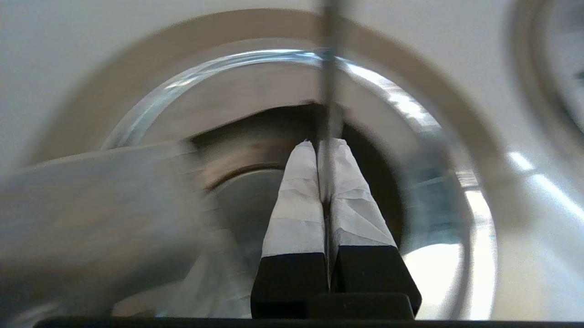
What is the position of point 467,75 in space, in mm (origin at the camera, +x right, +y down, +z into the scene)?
(142, -76, 239)

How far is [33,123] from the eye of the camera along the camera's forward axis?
0.179 metres

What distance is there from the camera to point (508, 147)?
0.224 m

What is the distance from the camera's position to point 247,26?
0.699ft

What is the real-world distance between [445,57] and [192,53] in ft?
0.650

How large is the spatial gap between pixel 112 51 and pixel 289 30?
12.1 centimetres

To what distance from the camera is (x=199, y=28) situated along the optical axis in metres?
0.208

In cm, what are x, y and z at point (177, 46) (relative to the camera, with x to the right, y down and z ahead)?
(-7.9, -8.4, 20.3)

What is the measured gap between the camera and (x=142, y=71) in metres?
0.196

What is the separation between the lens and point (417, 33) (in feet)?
0.794

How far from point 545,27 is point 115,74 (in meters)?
0.352

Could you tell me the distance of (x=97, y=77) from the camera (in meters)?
0.191

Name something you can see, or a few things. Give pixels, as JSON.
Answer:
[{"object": "stainless lid", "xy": [91, 214]}, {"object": "upright ladle handle", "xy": [329, 68]}]

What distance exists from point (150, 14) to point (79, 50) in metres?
0.053

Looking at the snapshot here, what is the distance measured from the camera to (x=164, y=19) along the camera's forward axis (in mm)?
209
